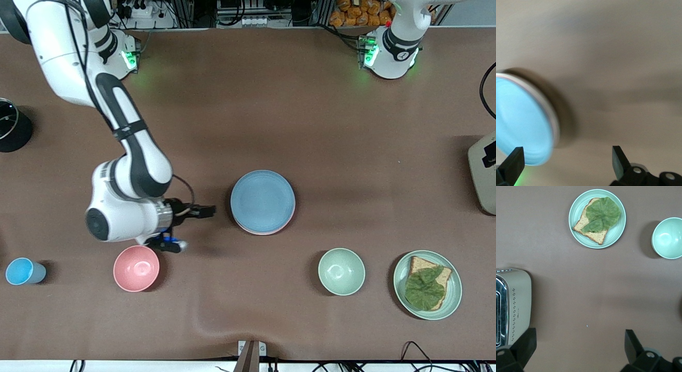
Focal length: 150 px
Only counting the approach direction, the blue plate seen at (x=511, y=120) is forward of the fingertip plane by 16.4 cm.
The left/right gap between the gripper fingers and the blue plate seen at (x=511, y=120) measures 13.5 cm left.
